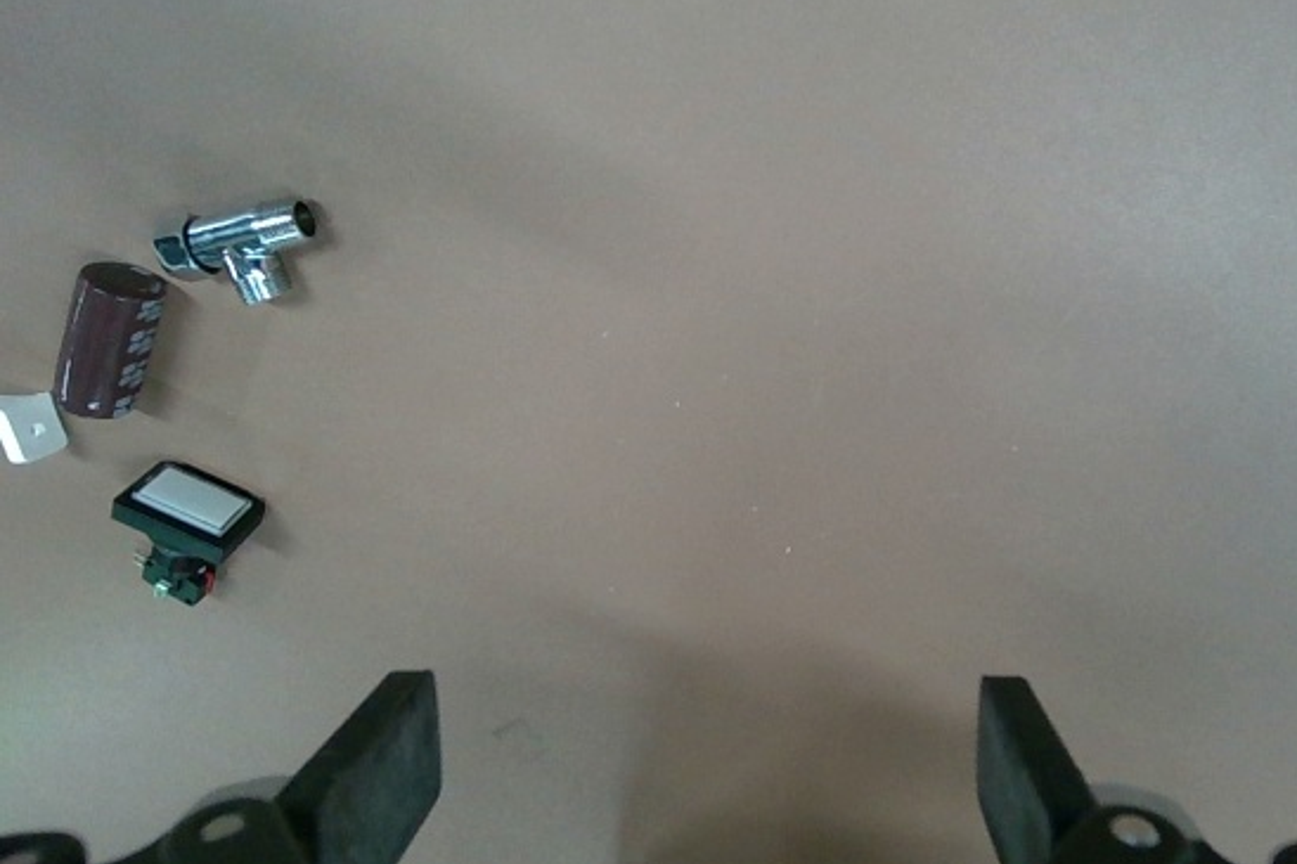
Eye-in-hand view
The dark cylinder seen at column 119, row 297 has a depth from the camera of 36.5 cm.
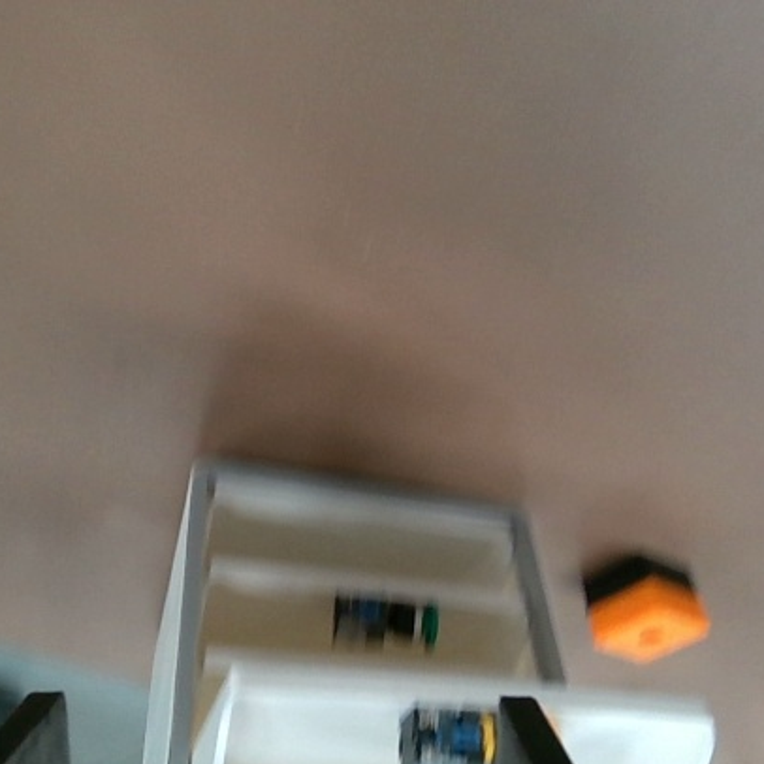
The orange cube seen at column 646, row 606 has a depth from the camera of 65.4 cm.
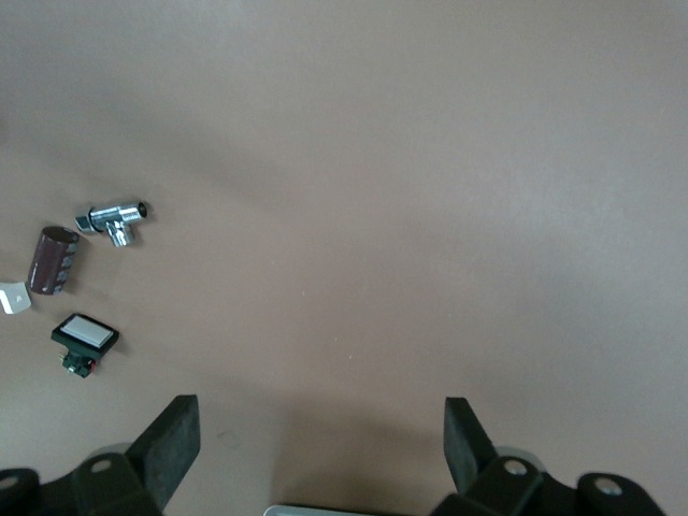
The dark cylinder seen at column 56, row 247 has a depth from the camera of 37.8 cm.
